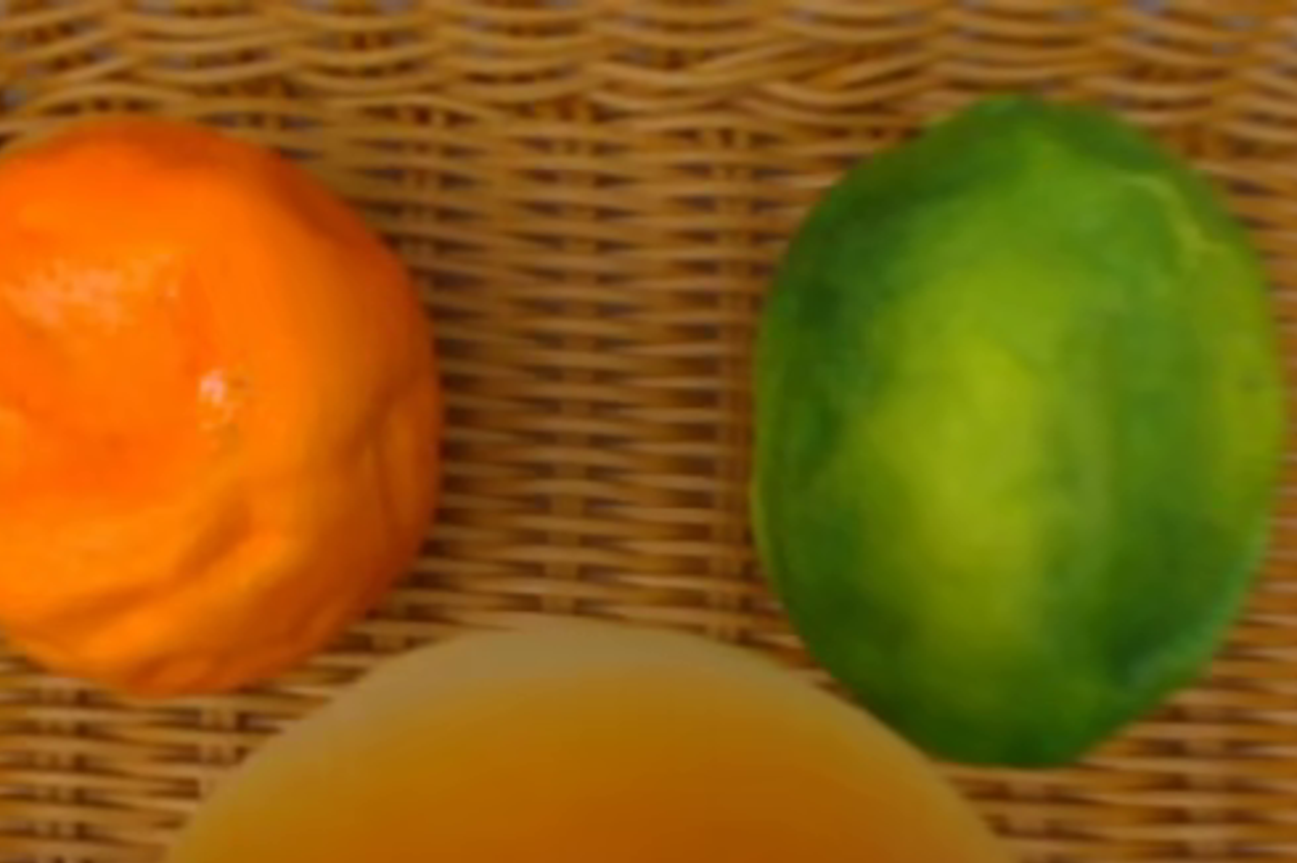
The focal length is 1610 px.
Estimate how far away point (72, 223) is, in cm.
18.8
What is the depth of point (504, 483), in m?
0.243
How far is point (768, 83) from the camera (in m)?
0.239
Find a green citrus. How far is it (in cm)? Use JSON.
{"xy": [1017, 427], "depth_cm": 18.6}
